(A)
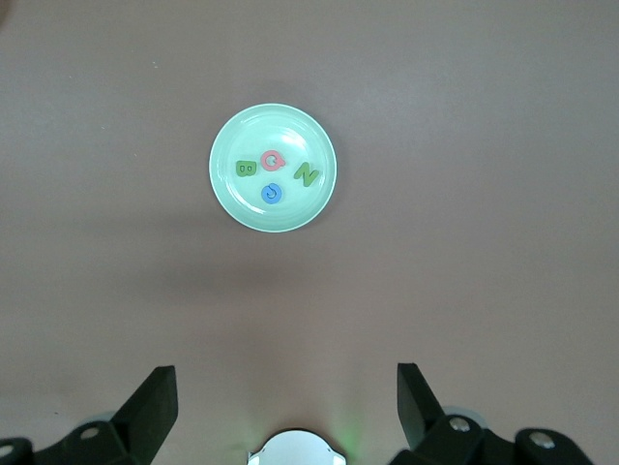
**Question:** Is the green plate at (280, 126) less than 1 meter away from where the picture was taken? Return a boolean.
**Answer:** True

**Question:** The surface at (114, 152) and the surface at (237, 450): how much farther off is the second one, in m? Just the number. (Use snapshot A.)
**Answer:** 0.122

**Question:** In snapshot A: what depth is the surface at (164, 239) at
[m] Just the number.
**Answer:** 0.634

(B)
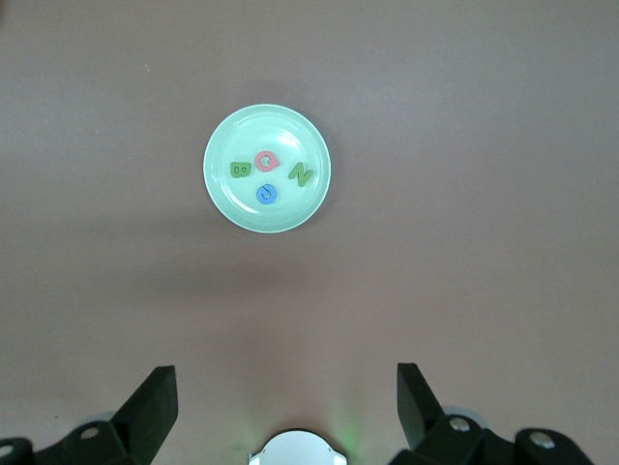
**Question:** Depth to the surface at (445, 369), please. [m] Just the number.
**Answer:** 0.684

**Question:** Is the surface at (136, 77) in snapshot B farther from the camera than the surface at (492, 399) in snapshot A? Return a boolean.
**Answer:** False

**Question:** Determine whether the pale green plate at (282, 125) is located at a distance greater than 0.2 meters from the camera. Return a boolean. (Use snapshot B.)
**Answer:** True

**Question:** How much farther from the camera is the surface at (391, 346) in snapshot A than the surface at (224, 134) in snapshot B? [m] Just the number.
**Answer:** 0.094

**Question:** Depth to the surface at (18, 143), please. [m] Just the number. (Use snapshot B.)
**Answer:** 0.600

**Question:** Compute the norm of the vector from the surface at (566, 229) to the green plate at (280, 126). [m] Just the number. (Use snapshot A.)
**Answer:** 0.508

